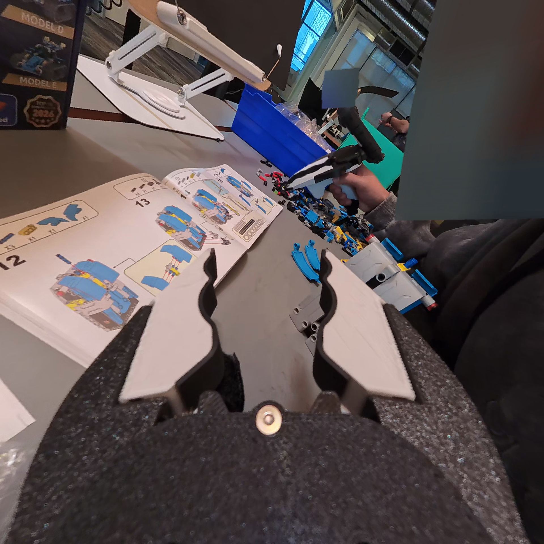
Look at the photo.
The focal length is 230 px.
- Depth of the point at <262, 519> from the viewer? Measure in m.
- Close to 0.039 meters.
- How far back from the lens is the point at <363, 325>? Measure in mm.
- Estimated at 81 millimeters.
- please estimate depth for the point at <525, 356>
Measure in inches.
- About 7.7 inches.
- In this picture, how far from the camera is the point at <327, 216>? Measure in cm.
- I'd say 54.1 centimeters.
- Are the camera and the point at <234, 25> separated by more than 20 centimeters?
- yes
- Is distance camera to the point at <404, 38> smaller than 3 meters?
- no
